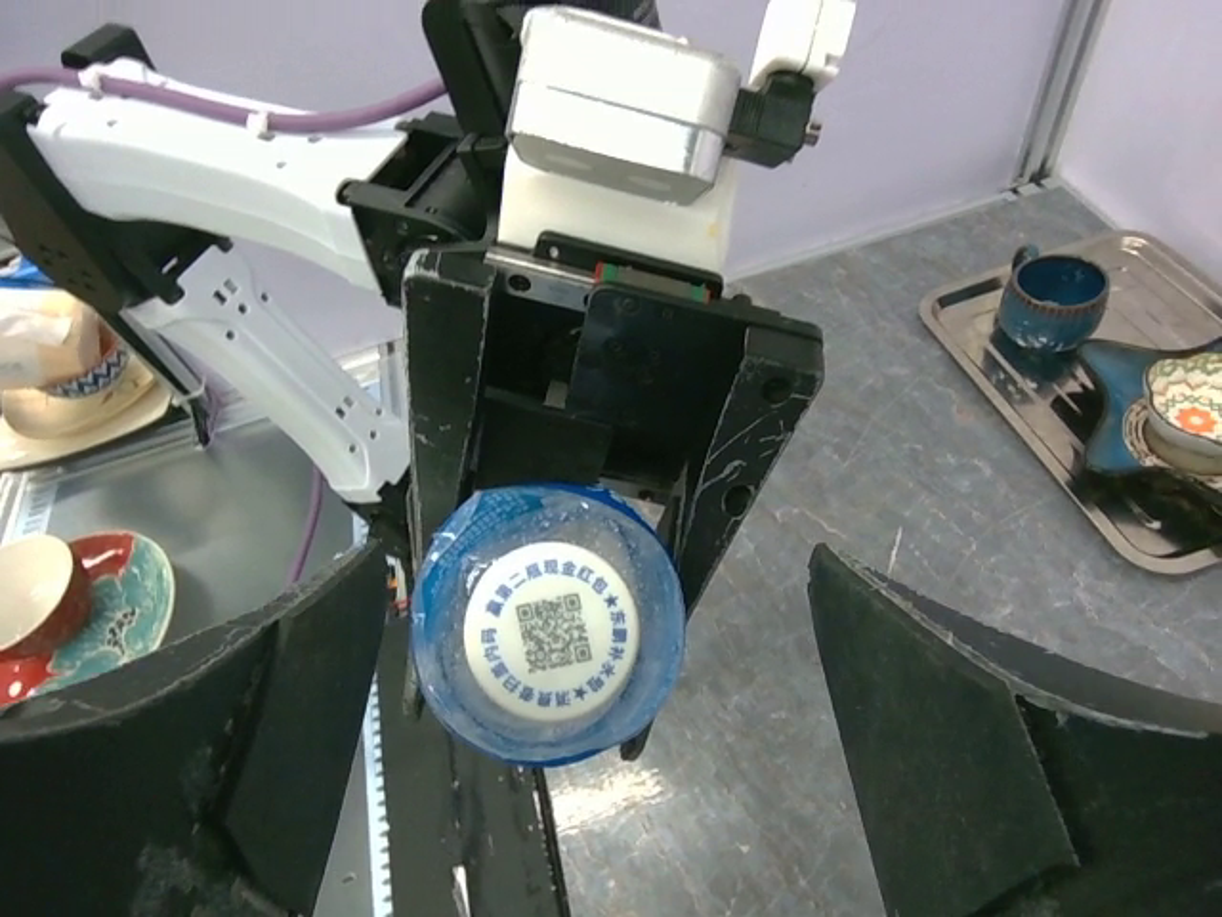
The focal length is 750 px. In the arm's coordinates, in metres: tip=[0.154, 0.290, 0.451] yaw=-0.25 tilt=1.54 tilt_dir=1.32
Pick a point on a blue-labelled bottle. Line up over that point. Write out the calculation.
Blue-labelled bottle: at (548, 597)
Going straight down, the gripper lands at: (602, 578)
Error right in the picture ≈ -0.005 m
Error up in the picture ≈ -0.016 m
Picture right, in the arm's axes = (cos(yaw), sin(yaw)) = (cos(-0.25), sin(-0.25)) = (0.969, -0.247)
Picture up, in the arm's axes = (-sin(yaw), cos(yaw)) = (0.247, 0.969)
Move = error right * picture right + error up * picture up = -0.005 * (0.969, -0.247) + (-0.016) * (0.247, 0.969) = (-0.009, -0.014) m
Target = tip + move = (0.154, 0.290) + (-0.009, -0.014) = (0.145, 0.276) m
Length of the move = sqrt((-0.009)^2 + (-0.014)^2) = 0.017 m
Already lined up (within 0.02 m)? 0.017 < 0.02, so yes
